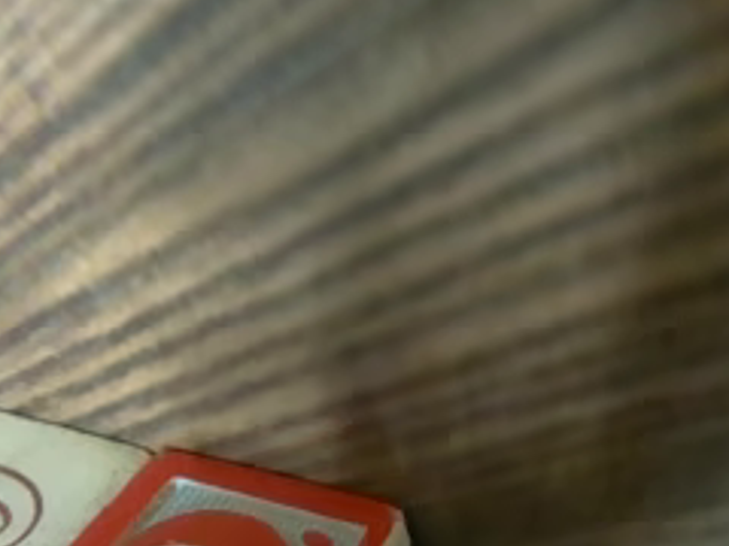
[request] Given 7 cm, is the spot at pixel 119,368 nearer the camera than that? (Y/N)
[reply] N
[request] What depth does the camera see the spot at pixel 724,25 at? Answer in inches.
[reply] 2.3 in
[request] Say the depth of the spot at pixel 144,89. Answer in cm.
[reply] 8.2 cm
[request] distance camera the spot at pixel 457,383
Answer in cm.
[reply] 8.4 cm
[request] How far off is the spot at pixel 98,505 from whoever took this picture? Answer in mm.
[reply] 102 mm
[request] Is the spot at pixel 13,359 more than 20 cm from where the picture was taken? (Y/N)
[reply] N
